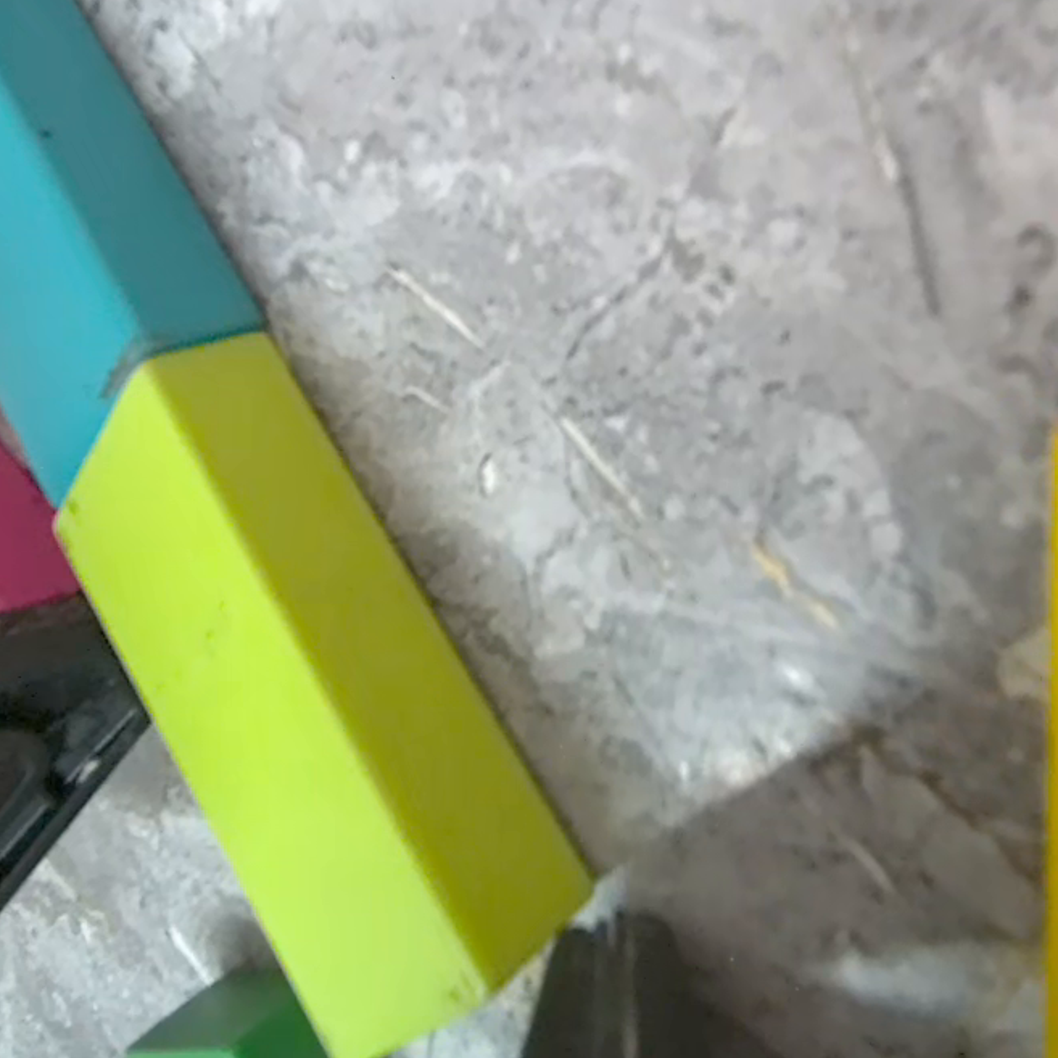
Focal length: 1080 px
(1) Work out how far the teal block at (74,253) is from the camera's viewpoint. Roughly is fine.
Solution: 10 cm
(2) Can you tell how far the yellow block at (353,770) is from the camera? Roughly is fine.
Solution: 9 cm
(3) Estimate the actual length of the yellow block at (353,770). Roughly is fine.
Solution: 6 cm
